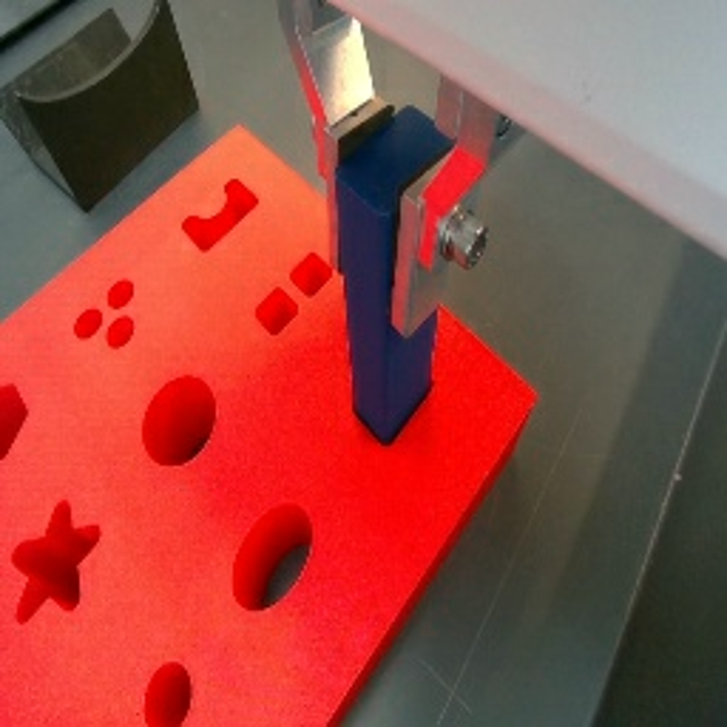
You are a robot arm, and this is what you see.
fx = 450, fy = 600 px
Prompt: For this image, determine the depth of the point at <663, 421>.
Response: 24.6 centimeters.

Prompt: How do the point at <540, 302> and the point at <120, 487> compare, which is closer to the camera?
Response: The point at <120, 487>.

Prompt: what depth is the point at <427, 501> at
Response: 18.7 centimeters.

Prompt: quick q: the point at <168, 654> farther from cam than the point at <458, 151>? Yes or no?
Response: Yes.

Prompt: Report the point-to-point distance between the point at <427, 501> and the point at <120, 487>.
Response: 13.5 centimeters.

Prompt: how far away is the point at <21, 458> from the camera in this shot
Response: 20.4 centimeters.

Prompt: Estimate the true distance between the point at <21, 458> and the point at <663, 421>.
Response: 33.0 centimeters.

